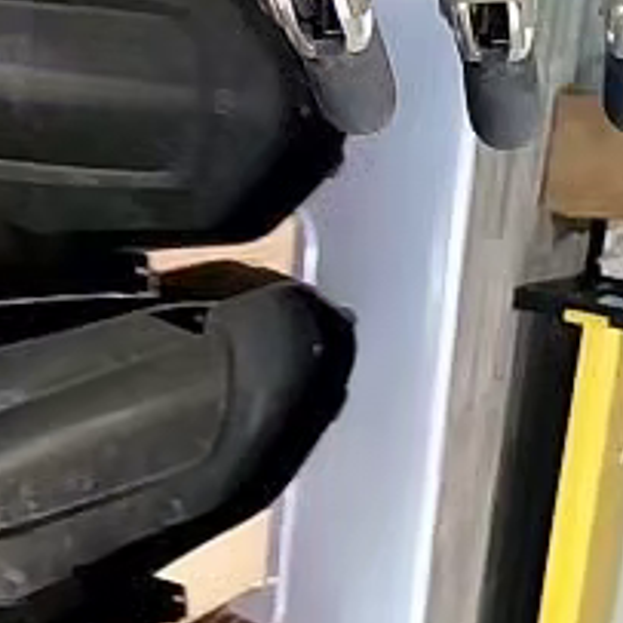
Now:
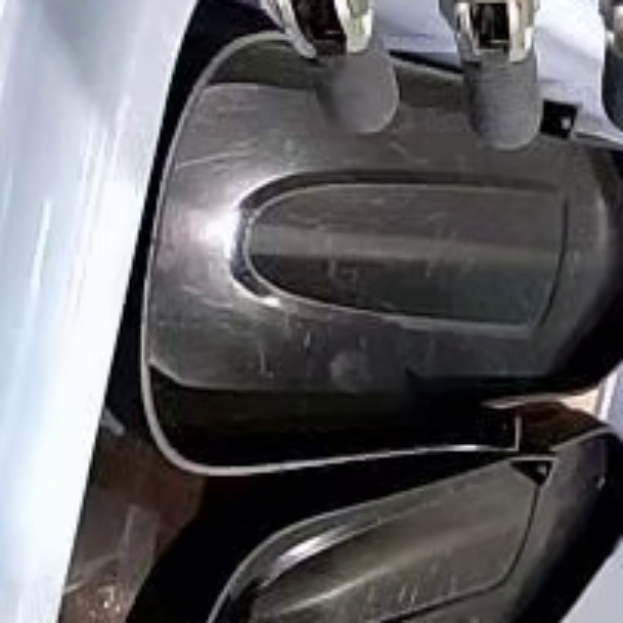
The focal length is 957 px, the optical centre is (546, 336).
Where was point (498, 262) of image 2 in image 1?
[110, 95]
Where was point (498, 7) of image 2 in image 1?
on the gripper
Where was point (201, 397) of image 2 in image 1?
out of view
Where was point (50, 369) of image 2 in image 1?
out of view
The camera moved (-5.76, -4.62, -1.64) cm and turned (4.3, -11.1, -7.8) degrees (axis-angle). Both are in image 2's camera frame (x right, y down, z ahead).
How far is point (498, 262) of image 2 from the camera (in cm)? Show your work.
Same point in image 1: (110, 95)
Lens distortion: small
Corrected for the turn = (110, 95) rotated by (-4.3, 11.1, 7.8) degrees = (351, 142)
Disparity in x = 351 - 498 = -147 px
Pixels from centre = 351 - 546 = -195 px
Depth = (focal length * move right - pixels from centre * move ahead) / disparity = (957 * (-5.76) - (-195) * (-1.64)) / (-147) = (-5512.32 - 319.8) / (-147) = -5832.12 / (-147) = 39.7 cm
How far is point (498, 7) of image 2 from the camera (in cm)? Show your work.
Same point in image 1: it moves with the camera, so can't triangulate
Depth ≈ 15.4 cm
